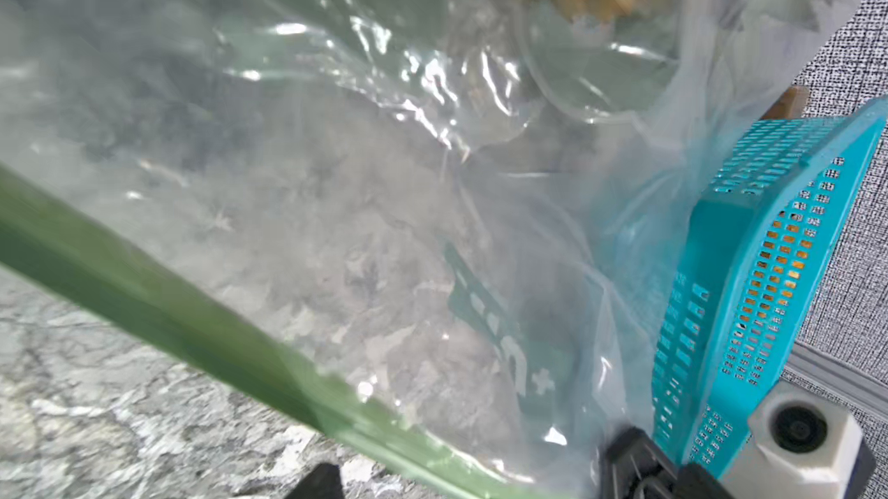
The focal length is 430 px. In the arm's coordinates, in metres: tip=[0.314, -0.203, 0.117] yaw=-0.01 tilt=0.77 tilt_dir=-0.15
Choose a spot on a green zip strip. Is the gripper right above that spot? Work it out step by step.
Green zip strip: pixel (18, 209)
Spot straight below the gripper: (307, 273)
Offset right in the picture ≈ -0.056 m
Offset up in the picture ≈ 0.046 m
Picture right, in the arm's axes = (cos(yaw), sin(yaw)) = (cos(-0.01), sin(-0.01)) = (1.000, -0.010)
Picture up, in the arm's axes = (-sin(yaw), cos(yaw)) = (0.010, 1.000)
Move = offset right × picture right + offset up × picture up = -0.056 × (1.000, -0.010) + 0.046 × (0.010, 1.000) = (-0.056, 0.047) m
Target = tip + move = (0.314, -0.203) + (-0.056, 0.047) = (0.258, -0.156) m
Length of the move = √((-0.056)² + 0.047²) = 0.073 m
Lined up (within 0.02 m)? 0.073 ≥ 0.02, so no
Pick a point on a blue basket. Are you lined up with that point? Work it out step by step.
Blue basket: pixel (775, 206)
Spot straight below the gripper: (307, 273)
Offset right in the picture ≈ 0.166 m
Offset up in the picture ≈ 0.005 m
Picture right, in the arm's axes = (cos(yaw), sin(yaw)) = (cos(-0.01), sin(-0.01)) = (1.000, -0.010)
Picture up, in the arm's axes = (-sin(yaw), cos(yaw)) = (0.010, 1.000)
Move = offset right × picture right + offset up × picture up = 0.166 × (1.000, -0.010) + 0.005 × (0.010, 1.000) = (0.166, 0.003) m
Target = tip + move = (0.314, -0.203) + (0.166, 0.003) = (0.480, -0.200) m
Length of the move = √(0.166² + 0.003²) = 0.166 m
Lined up (within 0.02 m)? 0.166 ≥ 0.02, so no
